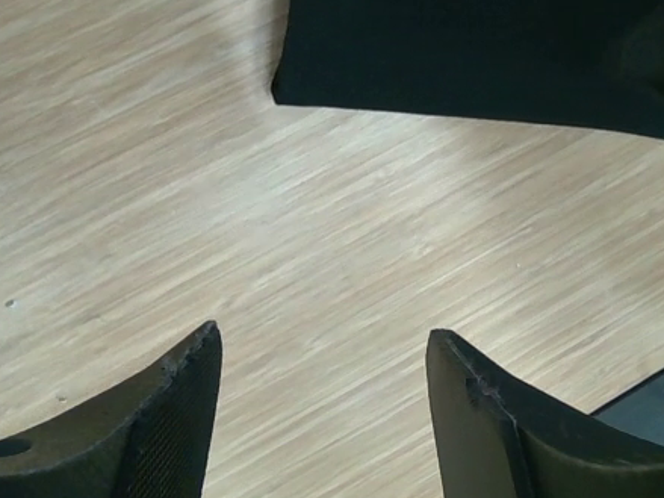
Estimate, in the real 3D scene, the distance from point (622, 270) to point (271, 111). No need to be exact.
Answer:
about 246 mm
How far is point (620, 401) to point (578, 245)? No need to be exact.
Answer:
about 144 mm
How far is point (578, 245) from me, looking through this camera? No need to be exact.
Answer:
about 351 mm
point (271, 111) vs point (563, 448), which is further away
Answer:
point (271, 111)
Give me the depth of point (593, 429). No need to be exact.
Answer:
about 81 mm
